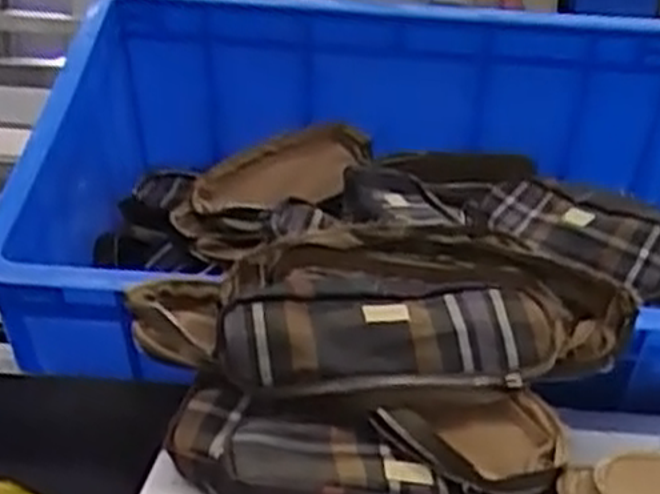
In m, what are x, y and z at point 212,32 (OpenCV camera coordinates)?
(-0.099, -0.181, 0.857)

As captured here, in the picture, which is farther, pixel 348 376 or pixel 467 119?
pixel 467 119

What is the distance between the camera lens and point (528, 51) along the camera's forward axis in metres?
0.84

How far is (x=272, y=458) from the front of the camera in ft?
1.60

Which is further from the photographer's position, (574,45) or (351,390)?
(574,45)

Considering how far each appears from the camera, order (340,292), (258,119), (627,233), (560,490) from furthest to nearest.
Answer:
(258,119)
(627,233)
(340,292)
(560,490)

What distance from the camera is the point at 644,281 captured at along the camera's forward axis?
69.6cm

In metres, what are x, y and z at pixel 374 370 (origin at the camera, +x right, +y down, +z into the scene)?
(0.023, 0.065, 0.519)

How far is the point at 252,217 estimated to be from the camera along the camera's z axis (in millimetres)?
759

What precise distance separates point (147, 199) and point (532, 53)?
34.5 cm

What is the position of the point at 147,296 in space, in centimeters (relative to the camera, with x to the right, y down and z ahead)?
(-10.7, 2.9, 58.6)

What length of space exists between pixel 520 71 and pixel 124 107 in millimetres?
354

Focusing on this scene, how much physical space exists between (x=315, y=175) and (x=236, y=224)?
0.382 ft

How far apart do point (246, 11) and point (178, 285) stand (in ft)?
1.01

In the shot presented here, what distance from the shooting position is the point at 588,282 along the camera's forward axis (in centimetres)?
57.7

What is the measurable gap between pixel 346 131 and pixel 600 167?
0.894 feet

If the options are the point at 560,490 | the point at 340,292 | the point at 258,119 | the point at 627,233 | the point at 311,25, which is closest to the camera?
the point at 560,490

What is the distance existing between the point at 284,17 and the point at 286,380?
40.1cm

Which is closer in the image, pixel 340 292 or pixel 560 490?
pixel 560 490

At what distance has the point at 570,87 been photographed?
0.87 m

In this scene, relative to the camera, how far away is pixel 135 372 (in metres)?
0.65

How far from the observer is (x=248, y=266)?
60.5 cm

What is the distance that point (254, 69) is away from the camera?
0.88 m
